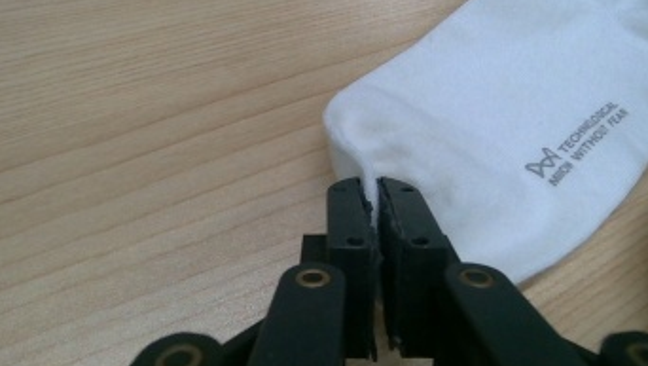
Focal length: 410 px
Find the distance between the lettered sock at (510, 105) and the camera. About 124 millimetres from the camera.
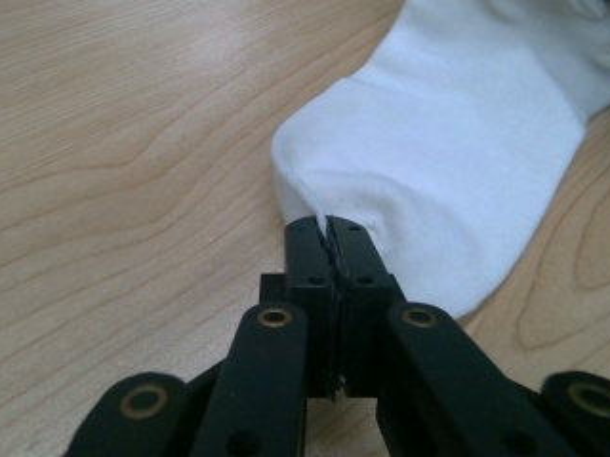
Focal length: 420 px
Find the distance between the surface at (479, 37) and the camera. About 166 millimetres from the camera.
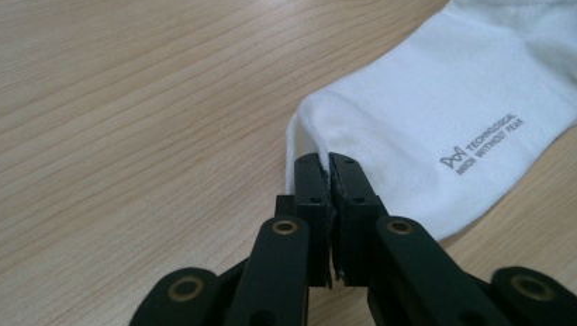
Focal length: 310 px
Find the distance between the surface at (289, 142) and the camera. About 132 millimetres from the camera.
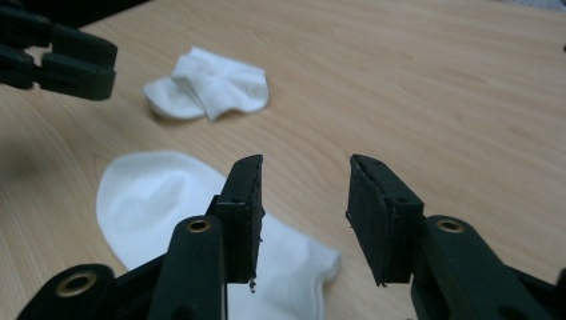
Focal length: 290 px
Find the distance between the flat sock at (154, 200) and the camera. About 201 millimetres from the camera.
